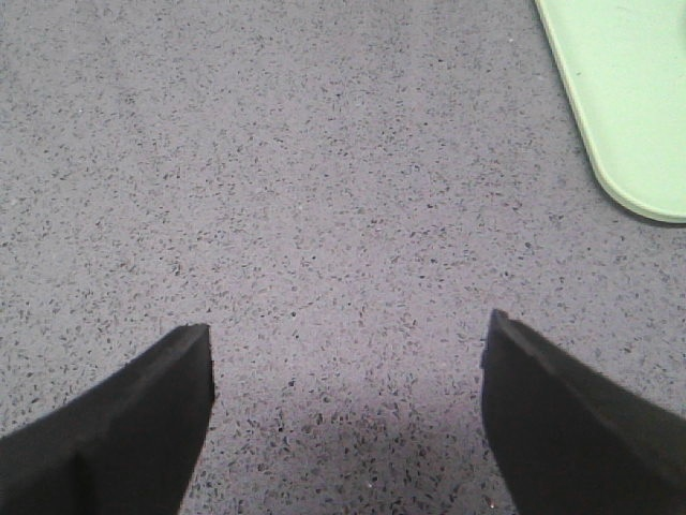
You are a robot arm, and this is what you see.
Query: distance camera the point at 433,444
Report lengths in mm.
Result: The camera is 216 mm from the point at 433,444.
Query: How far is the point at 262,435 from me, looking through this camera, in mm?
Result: Roughly 221 mm.
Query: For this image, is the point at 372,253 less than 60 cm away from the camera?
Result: Yes
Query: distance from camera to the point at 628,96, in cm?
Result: It's about 31.7 cm away.
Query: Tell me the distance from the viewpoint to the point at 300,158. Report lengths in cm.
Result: The point at 300,158 sits about 30.4 cm away.
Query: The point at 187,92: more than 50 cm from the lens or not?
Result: No
